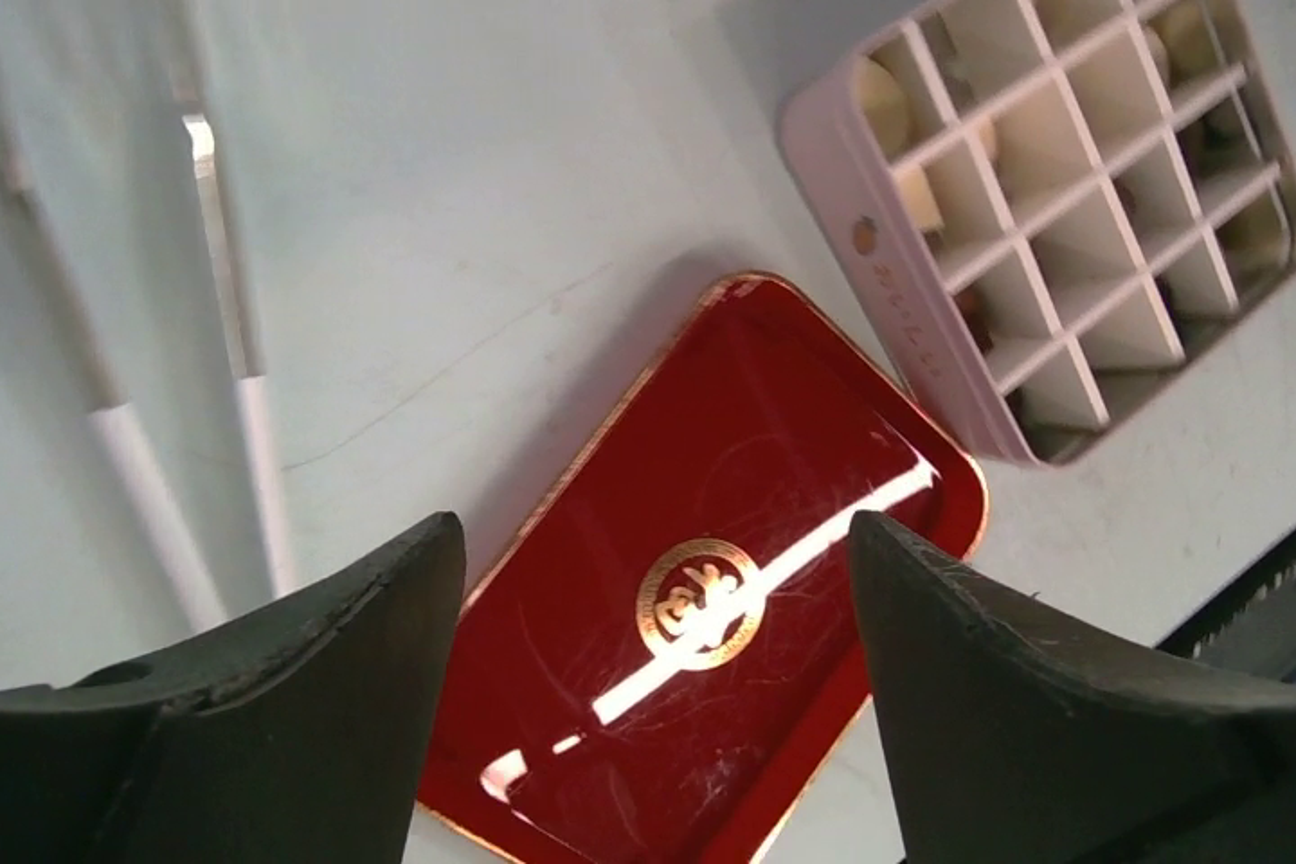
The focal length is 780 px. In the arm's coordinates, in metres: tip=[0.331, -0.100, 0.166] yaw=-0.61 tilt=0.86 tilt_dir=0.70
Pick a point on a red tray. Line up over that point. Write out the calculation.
Red tray: pixel (654, 697)
Spot straight below the gripper: (544, 454)
Offset right in the image ~ 0.044 m
Offset up in the image ~ -0.103 m
Image right, in the arm's axes = (cos(yaw), sin(yaw)) = (cos(-0.61), sin(-0.61)) = (0.820, -0.573)
Image up, in the arm's axes = (-sin(yaw), cos(yaw)) = (0.573, 0.820)
Move = offset right * image right + offset up * image up = 0.044 * (0.820, -0.573) + (-0.103) * (0.573, 0.820) = (-0.023, -0.110) m
Target = tip + move = (0.331, -0.100) + (-0.023, -0.110) = (0.308, -0.210) m
Distance to move = sqrt((-0.023)**2 + (-0.110)**2) = 0.112 m
Lined up to begin with (within 0.02 m)? 0.112 >= 0.02, so no
